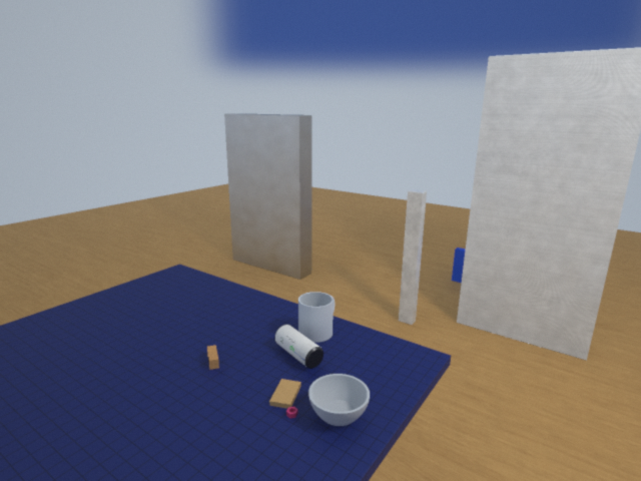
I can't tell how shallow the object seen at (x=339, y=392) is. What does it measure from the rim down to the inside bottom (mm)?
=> 44
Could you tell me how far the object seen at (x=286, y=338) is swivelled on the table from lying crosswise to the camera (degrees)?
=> 52
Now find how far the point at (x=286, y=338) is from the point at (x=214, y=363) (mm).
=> 172
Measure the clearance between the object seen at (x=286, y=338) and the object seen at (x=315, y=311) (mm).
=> 24
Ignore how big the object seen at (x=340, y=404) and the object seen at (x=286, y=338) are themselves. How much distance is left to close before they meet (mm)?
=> 87
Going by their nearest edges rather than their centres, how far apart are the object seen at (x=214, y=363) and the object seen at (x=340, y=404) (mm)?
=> 244
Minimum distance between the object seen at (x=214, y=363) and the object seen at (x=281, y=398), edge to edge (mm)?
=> 156
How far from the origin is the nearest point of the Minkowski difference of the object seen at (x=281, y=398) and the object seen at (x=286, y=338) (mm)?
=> 52
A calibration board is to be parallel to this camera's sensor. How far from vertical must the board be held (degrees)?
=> 18
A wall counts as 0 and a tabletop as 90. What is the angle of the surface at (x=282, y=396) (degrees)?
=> 90
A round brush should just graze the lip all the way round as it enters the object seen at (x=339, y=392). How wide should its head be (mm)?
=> 107
